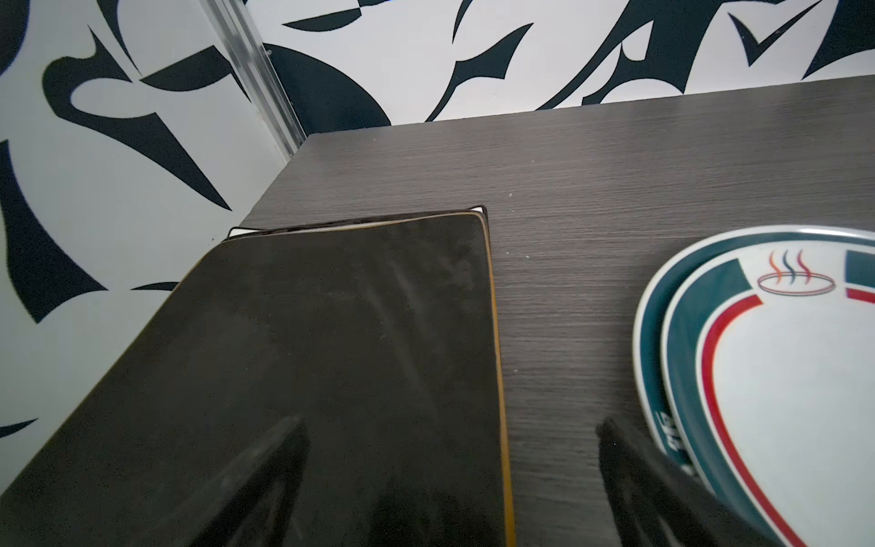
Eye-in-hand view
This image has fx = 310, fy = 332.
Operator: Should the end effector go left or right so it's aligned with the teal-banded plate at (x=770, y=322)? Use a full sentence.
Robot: In this image, the teal-banded plate at (x=770, y=322) sits on the gripper's right.
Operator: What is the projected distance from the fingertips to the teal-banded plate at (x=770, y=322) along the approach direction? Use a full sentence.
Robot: Along where the gripper points, the separation between its tips and the teal-banded plate at (x=770, y=322) is 6.7 cm.
